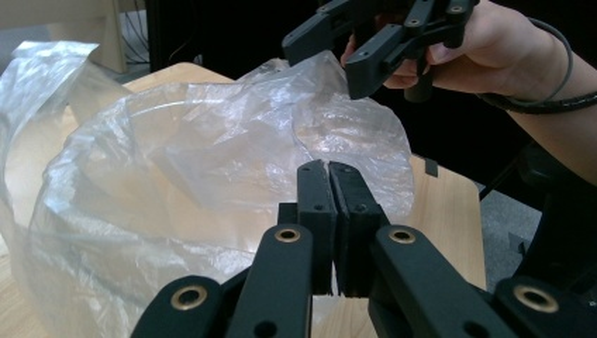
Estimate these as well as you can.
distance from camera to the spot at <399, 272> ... 6.0 centimeters
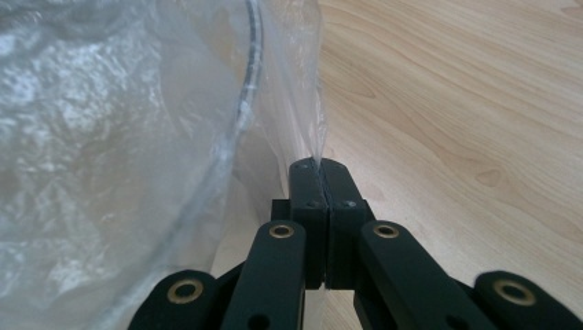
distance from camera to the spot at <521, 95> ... 21.8 centimeters
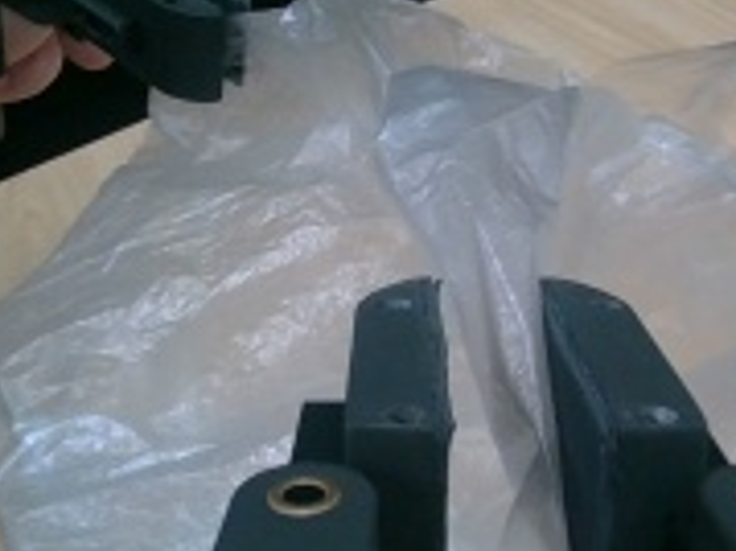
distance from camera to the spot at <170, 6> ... 19.5 centimeters
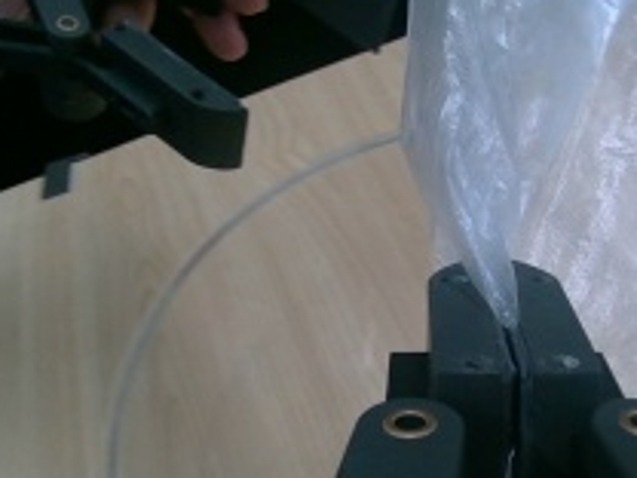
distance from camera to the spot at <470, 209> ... 11.7 centimeters
